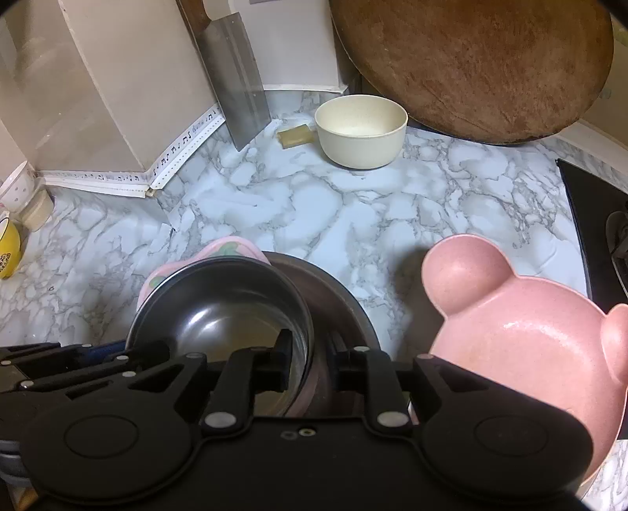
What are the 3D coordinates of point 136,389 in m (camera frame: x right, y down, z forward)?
(-0.048, 0.034, 0.066)

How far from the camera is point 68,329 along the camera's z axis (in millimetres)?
262

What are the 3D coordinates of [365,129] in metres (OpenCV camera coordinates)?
(0.075, -0.181, 0.351)

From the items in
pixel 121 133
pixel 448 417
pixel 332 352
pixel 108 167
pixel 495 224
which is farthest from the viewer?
pixel 108 167

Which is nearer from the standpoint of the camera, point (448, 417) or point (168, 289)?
point (448, 417)

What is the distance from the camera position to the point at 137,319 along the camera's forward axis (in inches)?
5.95

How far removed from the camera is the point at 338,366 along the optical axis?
0.097m

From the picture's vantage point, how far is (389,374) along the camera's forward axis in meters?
0.079

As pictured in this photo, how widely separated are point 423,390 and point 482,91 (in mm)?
373

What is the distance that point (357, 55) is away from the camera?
28.6cm

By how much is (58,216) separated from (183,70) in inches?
15.01

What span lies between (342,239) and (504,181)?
231mm

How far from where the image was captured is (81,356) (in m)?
0.125

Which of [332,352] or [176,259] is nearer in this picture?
[332,352]

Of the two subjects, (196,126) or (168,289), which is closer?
(168,289)

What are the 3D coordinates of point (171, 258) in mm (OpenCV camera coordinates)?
(-148, -9, 294)

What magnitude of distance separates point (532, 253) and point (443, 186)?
0.417ft

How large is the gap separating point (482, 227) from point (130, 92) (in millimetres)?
385

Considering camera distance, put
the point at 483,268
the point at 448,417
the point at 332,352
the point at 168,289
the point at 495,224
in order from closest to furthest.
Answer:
the point at 448,417 → the point at 332,352 → the point at 168,289 → the point at 483,268 → the point at 495,224

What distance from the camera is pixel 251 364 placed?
8.5 cm

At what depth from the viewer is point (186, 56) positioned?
0.835 feet

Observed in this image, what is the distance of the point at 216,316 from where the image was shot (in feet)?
0.585

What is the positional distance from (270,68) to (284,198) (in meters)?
0.219
